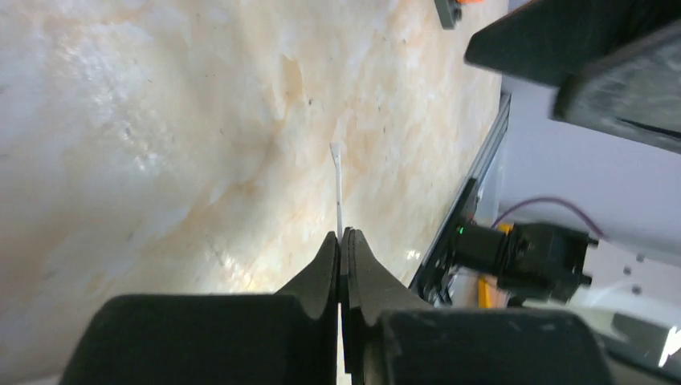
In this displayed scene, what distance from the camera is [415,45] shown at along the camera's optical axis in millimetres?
254

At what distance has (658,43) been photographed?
84mm

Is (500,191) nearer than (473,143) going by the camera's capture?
No

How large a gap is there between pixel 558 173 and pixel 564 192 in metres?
0.05

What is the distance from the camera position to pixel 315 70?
0.553ft

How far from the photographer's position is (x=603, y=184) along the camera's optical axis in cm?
63.6

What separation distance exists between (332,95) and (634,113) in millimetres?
129

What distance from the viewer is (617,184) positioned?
0.62 meters

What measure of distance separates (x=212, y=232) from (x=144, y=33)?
7.4 centimetres

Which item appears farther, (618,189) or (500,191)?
(500,191)

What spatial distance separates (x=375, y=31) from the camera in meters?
0.20

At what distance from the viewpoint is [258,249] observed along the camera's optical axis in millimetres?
164

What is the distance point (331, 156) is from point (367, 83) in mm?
52

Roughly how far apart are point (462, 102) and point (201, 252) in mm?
338

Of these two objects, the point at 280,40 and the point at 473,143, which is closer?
the point at 280,40

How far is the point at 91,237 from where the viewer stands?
0.10m

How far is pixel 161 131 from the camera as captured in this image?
0.369 feet

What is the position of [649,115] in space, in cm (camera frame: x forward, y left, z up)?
(9.4, -8.3, 2.1)

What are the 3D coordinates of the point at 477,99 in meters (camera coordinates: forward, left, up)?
(0.439, -0.167, 0.119)

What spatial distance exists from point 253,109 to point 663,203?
0.75 metres

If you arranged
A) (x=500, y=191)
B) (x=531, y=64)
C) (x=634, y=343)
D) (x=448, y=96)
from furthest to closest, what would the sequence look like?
(x=634, y=343)
(x=500, y=191)
(x=448, y=96)
(x=531, y=64)

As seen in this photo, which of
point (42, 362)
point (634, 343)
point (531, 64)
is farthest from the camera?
point (634, 343)

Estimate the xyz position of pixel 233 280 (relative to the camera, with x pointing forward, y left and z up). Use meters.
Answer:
(0.155, 0.051, -0.039)
